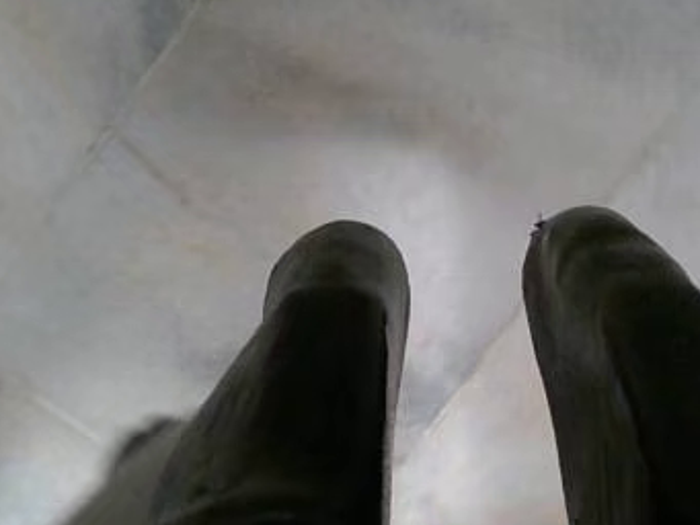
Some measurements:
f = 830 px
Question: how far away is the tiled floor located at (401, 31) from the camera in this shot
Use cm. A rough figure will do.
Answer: 60 cm.

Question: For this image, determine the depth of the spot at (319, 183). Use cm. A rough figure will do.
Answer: 61 cm.

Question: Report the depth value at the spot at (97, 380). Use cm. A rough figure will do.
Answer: 63 cm.

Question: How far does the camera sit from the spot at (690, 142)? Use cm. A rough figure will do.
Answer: 60 cm.

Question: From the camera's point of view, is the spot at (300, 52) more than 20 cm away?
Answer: Yep.

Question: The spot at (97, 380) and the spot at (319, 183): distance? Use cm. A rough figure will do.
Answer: 22 cm.

